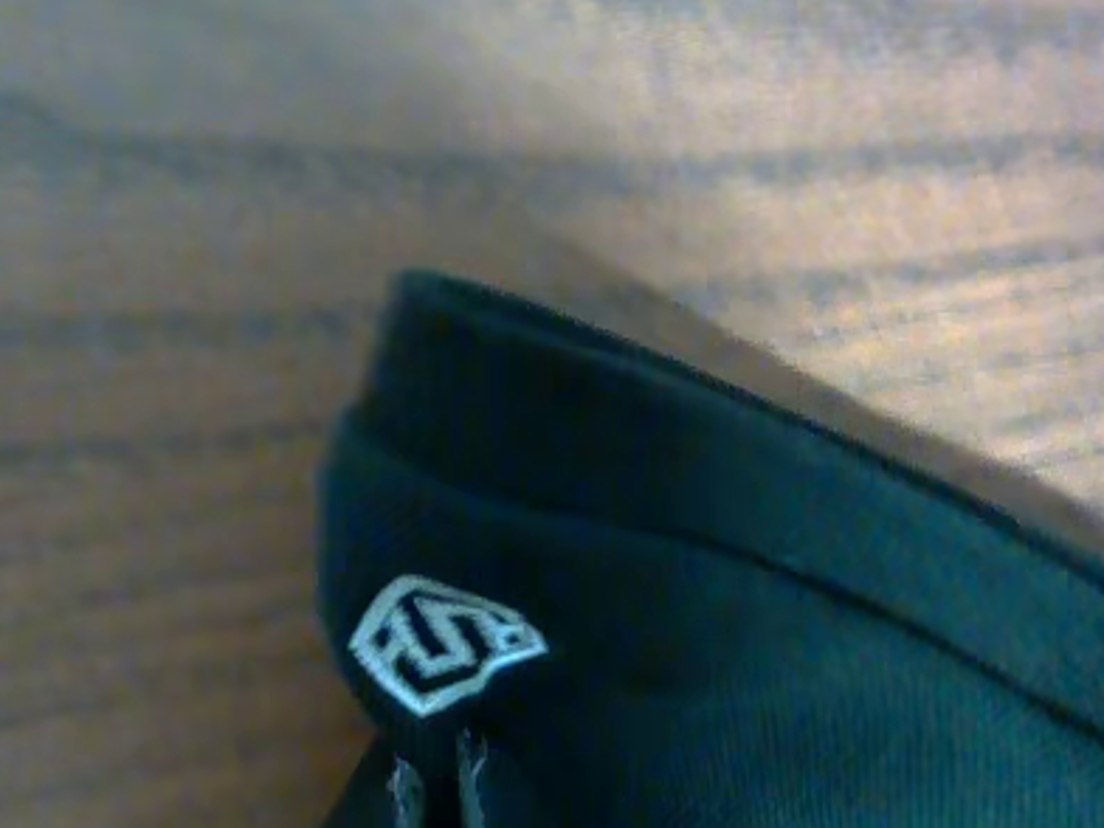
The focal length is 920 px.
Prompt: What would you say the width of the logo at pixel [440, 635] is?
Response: roughly 1.4 cm

